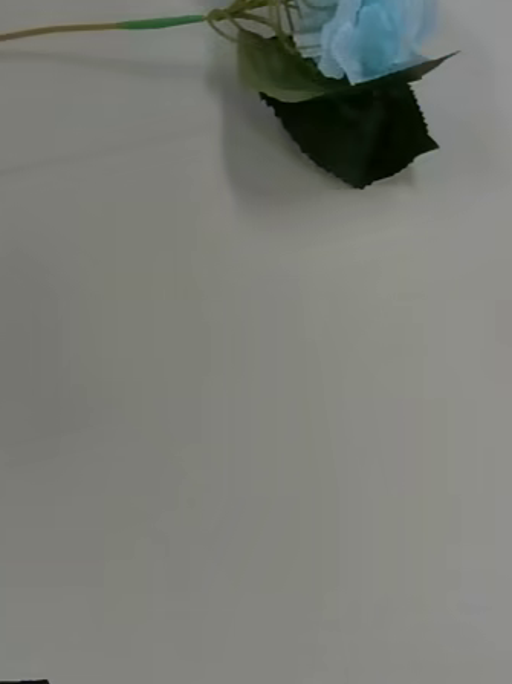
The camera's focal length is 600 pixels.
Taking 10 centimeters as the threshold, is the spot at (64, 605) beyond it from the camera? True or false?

True

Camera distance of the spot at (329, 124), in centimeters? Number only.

33.1

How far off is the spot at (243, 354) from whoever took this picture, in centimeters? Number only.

30.0

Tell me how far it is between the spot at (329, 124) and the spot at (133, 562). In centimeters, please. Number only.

24.4

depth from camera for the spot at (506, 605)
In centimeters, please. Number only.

27.0

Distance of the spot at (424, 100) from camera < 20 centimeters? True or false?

False

